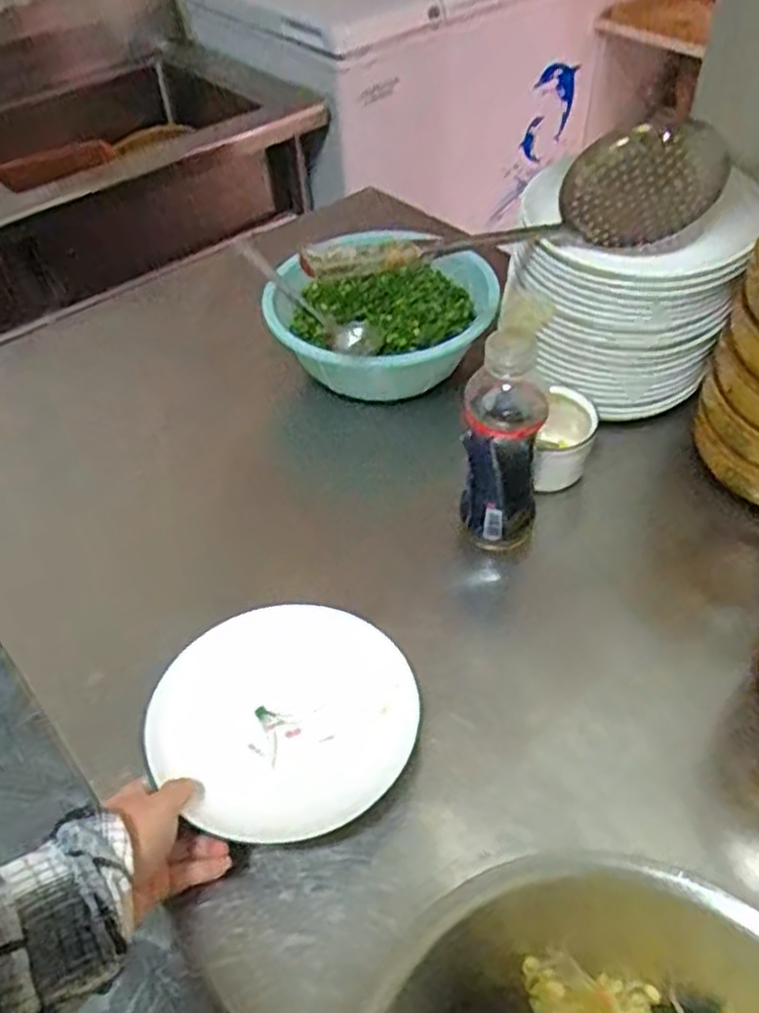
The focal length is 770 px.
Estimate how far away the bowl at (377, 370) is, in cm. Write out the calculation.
Edge pixels: (261, 307), (498, 307)
Real span ≈ 27.7 cm
Apparent span = 498 − 261 = 237 px
Distance = focal length × real span / apparent span = 770 × 27.7 / 237 = 90.0 cm
